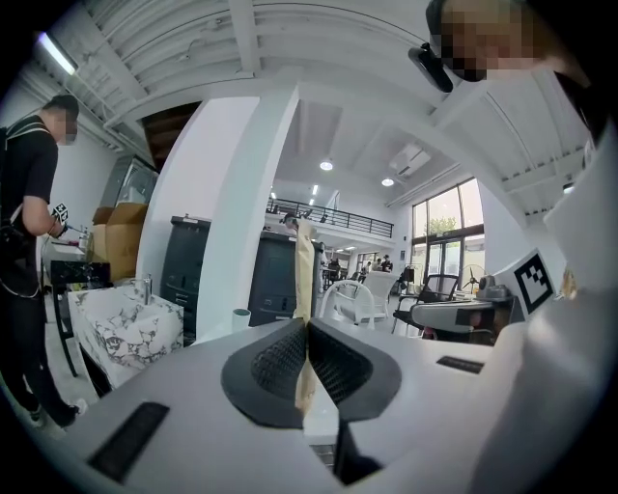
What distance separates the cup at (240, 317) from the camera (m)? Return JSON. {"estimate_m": 0.54}
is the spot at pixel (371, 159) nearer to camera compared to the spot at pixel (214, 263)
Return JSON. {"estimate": false}
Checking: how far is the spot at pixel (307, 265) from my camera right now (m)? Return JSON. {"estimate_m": 0.10}
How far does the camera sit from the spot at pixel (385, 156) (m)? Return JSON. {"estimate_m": 4.93}
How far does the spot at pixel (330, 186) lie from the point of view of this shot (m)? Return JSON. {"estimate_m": 6.45}
